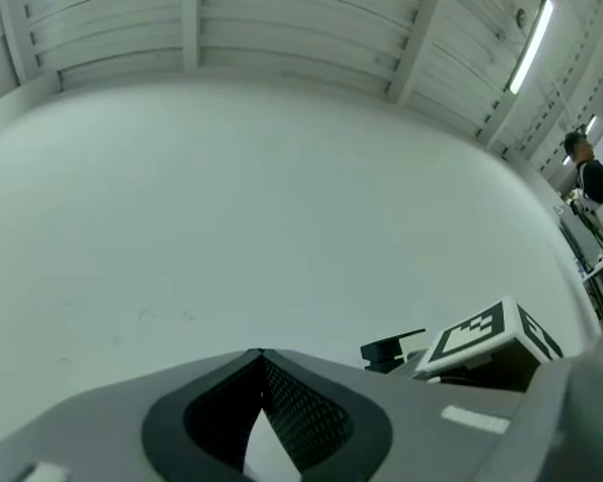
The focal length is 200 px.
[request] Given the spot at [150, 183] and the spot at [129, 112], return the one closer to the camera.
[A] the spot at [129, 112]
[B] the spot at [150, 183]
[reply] B
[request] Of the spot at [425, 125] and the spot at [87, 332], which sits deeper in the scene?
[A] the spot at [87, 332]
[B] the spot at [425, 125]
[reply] B
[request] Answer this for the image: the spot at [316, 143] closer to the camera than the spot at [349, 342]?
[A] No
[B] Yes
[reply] A
